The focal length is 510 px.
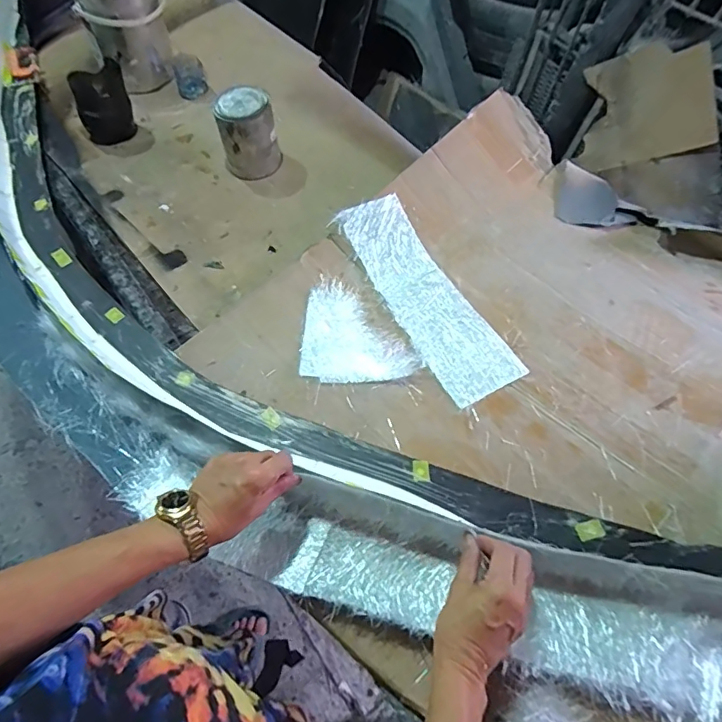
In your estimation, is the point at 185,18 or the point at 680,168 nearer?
the point at 185,18

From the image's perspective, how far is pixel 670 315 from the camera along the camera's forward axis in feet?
2.660

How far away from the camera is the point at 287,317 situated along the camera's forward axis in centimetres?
77.2

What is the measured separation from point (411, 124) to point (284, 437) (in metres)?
1.631

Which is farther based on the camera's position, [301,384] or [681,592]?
[301,384]

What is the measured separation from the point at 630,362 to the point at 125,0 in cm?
111.2

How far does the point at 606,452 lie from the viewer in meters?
0.680

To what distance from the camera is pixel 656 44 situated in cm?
135.4

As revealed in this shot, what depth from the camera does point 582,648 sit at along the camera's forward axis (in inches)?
20.92

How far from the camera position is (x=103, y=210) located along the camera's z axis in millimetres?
880

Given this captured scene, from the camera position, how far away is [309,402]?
0.711 m

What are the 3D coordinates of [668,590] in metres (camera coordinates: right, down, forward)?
(0.303, 0.226, 0.525)

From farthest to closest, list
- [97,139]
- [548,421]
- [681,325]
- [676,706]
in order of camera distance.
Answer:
[97,139] > [681,325] > [548,421] > [676,706]

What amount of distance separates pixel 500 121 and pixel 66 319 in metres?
0.790

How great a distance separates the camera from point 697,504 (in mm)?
640

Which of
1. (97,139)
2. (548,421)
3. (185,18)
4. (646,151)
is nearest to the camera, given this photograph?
(548,421)

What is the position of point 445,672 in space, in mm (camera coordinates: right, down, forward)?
(73, 273, 458)

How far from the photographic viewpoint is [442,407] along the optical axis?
2.350 ft

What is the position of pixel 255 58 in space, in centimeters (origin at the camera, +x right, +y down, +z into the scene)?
(-23.6, -67.1, 109.2)

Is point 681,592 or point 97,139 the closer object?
point 681,592

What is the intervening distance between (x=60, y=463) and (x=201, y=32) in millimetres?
1180

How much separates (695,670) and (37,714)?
574mm

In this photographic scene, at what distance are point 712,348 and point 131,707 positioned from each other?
0.834 m
